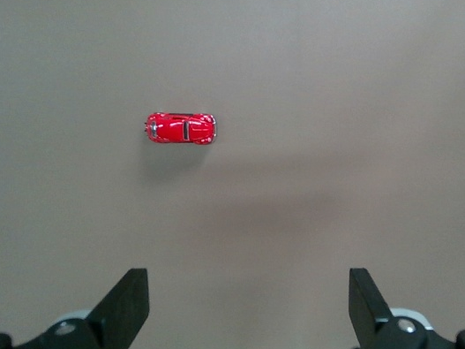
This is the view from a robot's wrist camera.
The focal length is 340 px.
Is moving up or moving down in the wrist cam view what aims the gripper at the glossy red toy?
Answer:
Looks like up.
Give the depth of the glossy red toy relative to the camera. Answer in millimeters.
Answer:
Depth: 513 millimeters.
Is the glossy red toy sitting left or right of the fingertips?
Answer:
For the glossy red toy, it's left.
